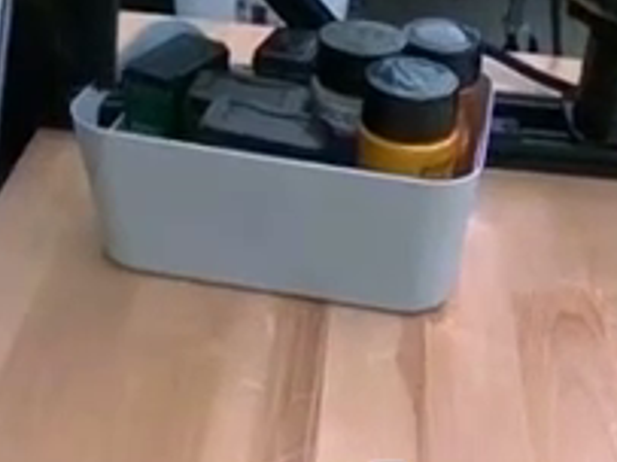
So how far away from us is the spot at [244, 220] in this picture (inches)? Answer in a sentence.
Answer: In this image, the depth of the spot at [244, 220] is roughly 18 inches.
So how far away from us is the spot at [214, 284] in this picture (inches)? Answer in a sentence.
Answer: In this image, the depth of the spot at [214, 284] is roughly 20 inches.
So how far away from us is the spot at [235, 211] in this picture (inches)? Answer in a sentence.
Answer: In this image, the depth of the spot at [235, 211] is roughly 18 inches.
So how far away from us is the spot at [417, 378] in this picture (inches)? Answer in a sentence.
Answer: In this image, the depth of the spot at [417, 378] is roughly 18 inches.
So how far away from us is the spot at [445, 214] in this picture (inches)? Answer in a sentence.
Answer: In this image, the depth of the spot at [445, 214] is roughly 18 inches.
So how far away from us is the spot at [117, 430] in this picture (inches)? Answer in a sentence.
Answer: In this image, the depth of the spot at [117, 430] is roughly 17 inches.
